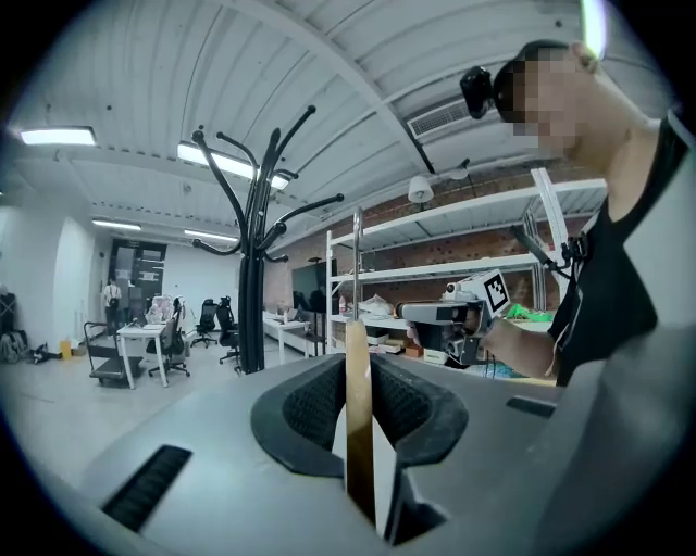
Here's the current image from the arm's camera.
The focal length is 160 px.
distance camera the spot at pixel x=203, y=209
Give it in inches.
98.6 in
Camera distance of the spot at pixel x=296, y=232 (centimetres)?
378.5 cm
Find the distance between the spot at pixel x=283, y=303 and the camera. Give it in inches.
151.8 in
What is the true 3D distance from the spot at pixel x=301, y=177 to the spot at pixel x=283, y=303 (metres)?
2.893 m
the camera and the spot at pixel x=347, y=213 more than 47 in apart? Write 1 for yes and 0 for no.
1
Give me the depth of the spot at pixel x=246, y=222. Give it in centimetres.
31.2 cm
